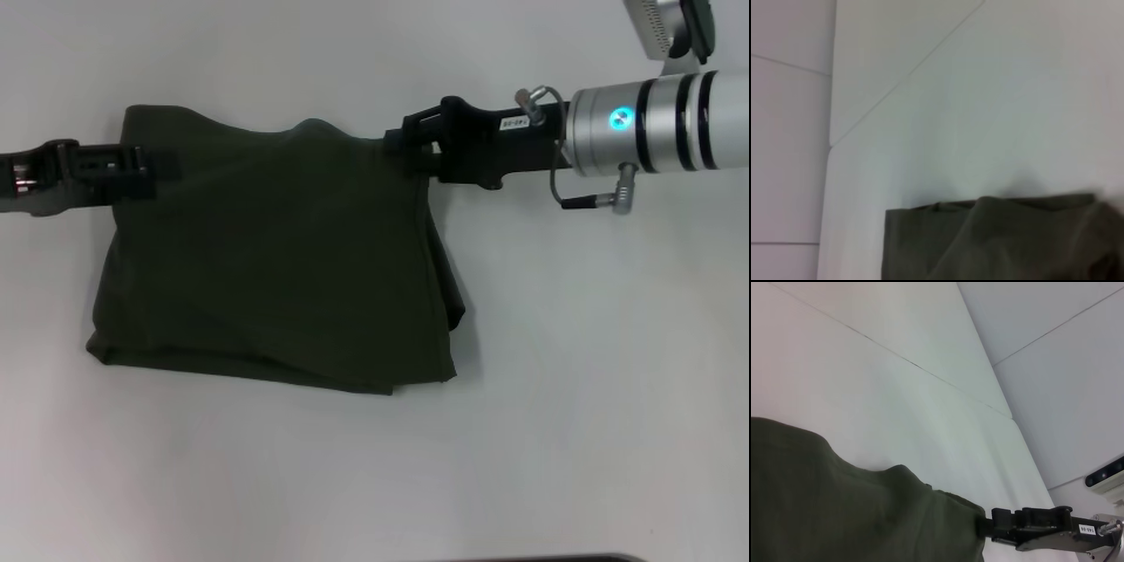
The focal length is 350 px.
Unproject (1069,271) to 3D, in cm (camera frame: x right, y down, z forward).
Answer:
(7.6, 7.6, 21.0)

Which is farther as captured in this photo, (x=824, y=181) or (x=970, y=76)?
(x=824, y=181)

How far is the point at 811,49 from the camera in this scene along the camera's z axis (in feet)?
2.839

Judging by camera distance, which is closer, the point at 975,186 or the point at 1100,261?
the point at 1100,261

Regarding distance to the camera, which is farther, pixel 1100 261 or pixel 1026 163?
pixel 1026 163

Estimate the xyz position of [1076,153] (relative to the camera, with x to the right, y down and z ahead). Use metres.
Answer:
(0.094, 0.008, 0.245)

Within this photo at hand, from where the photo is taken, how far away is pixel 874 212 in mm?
519

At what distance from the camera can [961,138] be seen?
0.363m

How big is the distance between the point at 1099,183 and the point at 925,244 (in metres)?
0.191

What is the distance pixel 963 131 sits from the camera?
1.189 ft

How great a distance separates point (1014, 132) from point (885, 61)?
1.116ft

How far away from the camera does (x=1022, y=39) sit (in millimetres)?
311

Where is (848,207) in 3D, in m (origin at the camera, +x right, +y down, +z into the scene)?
(-0.160, 0.115, 0.616)

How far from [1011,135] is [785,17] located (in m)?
0.753

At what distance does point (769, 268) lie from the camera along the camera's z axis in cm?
68.5

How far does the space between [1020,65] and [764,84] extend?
2.160ft

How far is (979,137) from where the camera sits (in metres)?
0.338

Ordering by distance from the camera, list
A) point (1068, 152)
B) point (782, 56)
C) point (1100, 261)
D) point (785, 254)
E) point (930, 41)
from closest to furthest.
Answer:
point (1100, 261), point (1068, 152), point (930, 41), point (785, 254), point (782, 56)

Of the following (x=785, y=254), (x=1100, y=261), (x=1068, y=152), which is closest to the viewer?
(x=1100, y=261)

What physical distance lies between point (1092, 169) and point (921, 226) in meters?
0.191

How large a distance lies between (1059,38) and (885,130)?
0.316 meters

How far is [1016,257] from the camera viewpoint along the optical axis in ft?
0.826

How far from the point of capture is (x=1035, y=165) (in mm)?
275
